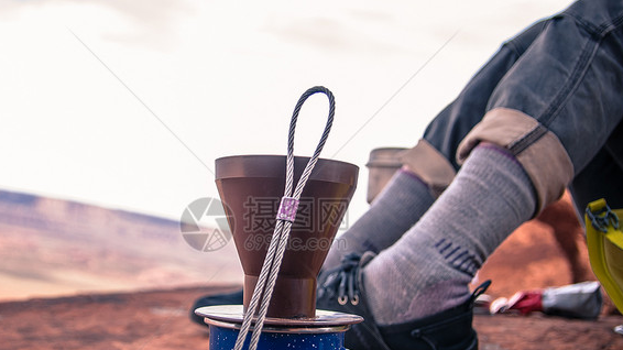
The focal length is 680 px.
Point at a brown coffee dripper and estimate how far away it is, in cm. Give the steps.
Pixel: (307, 228)
Opposite edges: (275, 155), (296, 318)
Apparent span = √((296 − 275)² + (318 − 155)²) = 164 px
Actual span ≈ 10.4 cm
Distance from the camera = focal length × actual span ÷ apparent span = 680 × 10.4 ÷ 164 = 43.1 cm
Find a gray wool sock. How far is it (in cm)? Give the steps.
Pixel: (450, 240)
Opposite edges: (375, 319), (521, 165)
Apparent span = √((521 − 375)² + (319 − 165)²) = 212 px
Actual span ≈ 19.4 cm
Distance from the camera = focal length × actual span ÷ apparent span = 680 × 19.4 ÷ 212 = 62.2 cm
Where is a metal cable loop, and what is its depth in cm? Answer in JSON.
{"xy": [266, 277], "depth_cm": 40.0}
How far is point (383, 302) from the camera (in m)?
0.642
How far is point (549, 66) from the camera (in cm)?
63.5
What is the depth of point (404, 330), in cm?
63.0
